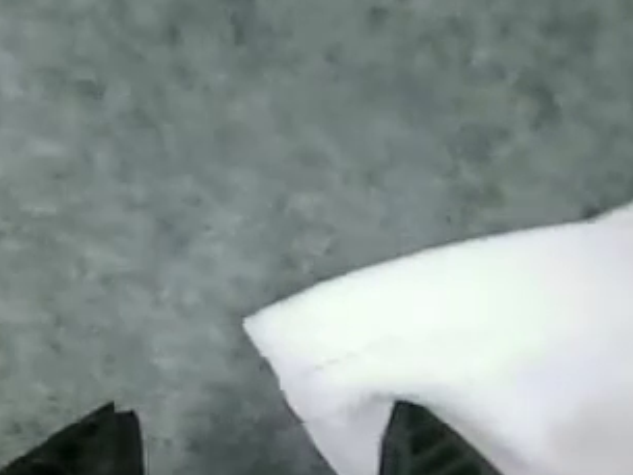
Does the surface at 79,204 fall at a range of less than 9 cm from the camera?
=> no
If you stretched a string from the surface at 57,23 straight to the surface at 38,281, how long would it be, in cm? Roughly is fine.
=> 4 cm
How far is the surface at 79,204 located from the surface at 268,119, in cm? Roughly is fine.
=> 3 cm
